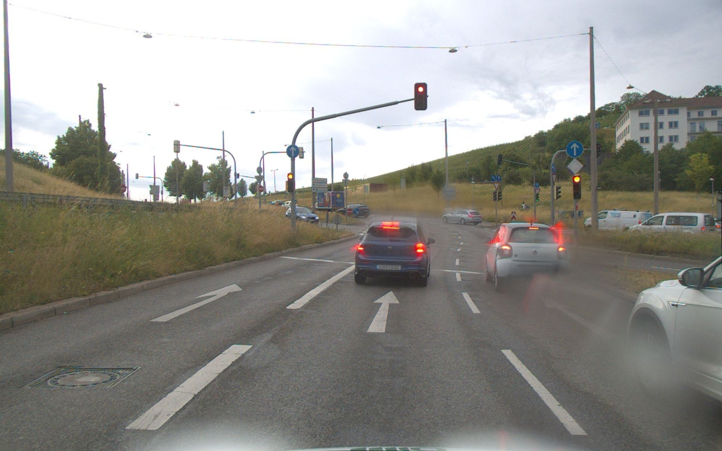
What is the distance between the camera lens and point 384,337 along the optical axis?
795 cm

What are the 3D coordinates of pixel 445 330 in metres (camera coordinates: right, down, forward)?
(1.13, 1.48, 8.69)

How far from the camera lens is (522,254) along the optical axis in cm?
1340

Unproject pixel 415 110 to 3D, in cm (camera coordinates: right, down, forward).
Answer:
(200, -434, 2483)

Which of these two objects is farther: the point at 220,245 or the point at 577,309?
the point at 220,245

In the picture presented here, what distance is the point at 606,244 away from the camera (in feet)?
101

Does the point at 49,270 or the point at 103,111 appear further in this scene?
the point at 103,111

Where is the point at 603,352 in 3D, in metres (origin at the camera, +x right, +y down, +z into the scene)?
(2.86, 1.50, 7.34)

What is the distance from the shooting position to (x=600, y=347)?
7.56 m

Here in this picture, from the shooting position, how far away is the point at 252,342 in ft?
24.8

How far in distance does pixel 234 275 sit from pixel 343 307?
236 inches

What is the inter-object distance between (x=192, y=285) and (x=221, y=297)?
7.09 feet

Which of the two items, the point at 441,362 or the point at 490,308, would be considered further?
the point at 490,308

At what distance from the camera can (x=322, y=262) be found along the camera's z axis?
20566 mm

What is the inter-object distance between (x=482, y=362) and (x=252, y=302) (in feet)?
18.4

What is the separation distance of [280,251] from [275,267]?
4607mm

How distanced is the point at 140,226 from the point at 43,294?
16.0ft

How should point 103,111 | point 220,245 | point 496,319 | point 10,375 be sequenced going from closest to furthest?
point 10,375, point 496,319, point 220,245, point 103,111

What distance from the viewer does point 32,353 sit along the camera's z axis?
6.78m

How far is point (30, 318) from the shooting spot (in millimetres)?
8524

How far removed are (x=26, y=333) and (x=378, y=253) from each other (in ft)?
25.9

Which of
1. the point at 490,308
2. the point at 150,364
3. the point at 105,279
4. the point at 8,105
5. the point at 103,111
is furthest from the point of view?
the point at 103,111

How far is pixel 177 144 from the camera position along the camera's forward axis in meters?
50.8
